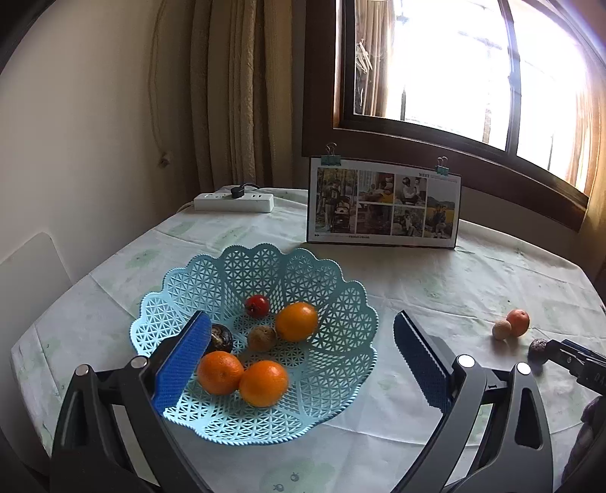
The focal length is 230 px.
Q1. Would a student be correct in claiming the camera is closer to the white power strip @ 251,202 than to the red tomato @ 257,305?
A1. no

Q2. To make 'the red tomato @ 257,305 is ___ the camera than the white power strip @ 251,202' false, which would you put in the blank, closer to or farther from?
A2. farther from

